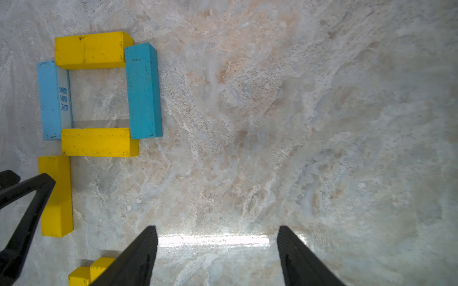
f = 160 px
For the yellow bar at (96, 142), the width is 29mm.
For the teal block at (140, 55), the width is 32mm.
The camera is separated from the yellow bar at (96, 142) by 177mm.
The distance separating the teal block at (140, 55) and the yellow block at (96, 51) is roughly 55mm.
